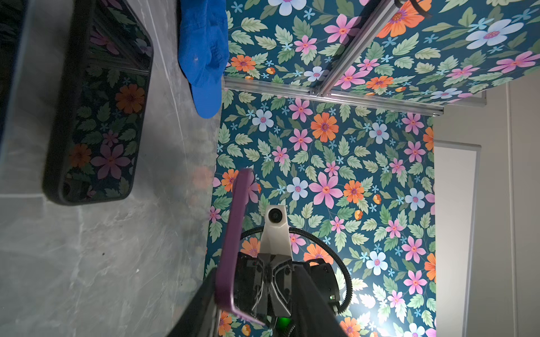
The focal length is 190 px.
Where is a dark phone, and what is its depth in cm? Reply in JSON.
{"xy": [94, 141], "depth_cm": 13.7}
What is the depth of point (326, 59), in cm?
59.4
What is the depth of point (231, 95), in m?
0.77
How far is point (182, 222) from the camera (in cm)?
38.3
